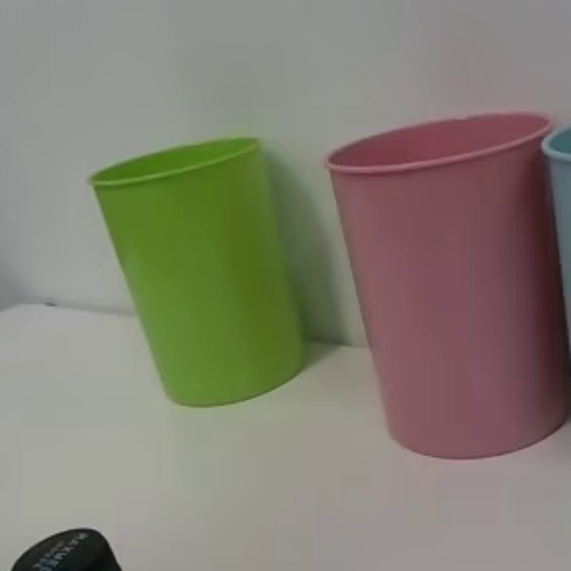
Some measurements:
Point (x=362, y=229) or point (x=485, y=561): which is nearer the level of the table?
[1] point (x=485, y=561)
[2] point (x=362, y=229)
1
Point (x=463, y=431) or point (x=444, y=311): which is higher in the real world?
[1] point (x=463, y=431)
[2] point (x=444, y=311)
2
